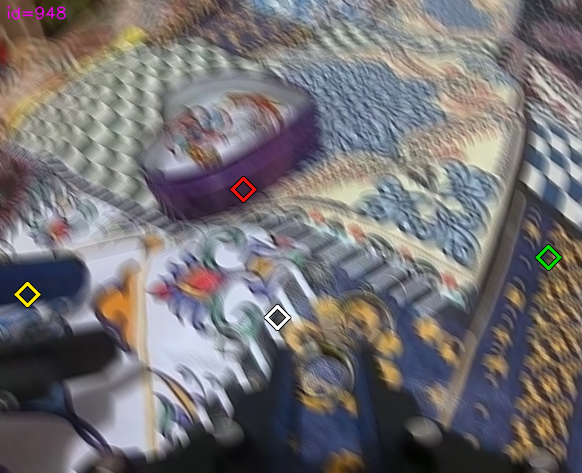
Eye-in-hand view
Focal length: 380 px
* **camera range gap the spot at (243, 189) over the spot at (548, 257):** 0.05 m
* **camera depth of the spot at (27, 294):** 0.11 m
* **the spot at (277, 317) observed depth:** 0.13 m
